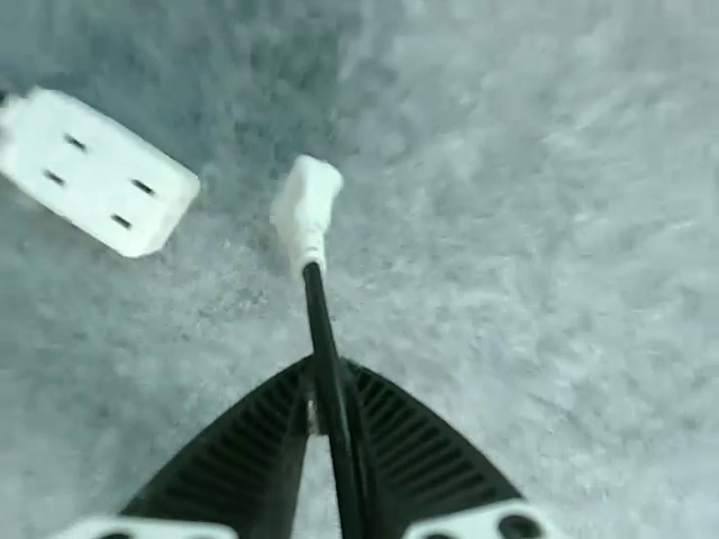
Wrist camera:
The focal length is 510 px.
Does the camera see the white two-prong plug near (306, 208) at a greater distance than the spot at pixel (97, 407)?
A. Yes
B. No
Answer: B. No
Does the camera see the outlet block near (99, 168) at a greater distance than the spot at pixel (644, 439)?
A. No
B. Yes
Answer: A. No
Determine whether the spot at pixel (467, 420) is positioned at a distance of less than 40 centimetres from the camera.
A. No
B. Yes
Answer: B. Yes
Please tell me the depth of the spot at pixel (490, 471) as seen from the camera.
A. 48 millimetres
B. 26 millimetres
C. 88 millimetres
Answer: C. 88 millimetres
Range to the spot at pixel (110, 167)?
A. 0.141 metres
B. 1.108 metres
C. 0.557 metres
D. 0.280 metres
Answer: A. 0.141 metres
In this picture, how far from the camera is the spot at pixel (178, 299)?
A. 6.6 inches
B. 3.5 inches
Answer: A. 6.6 inches
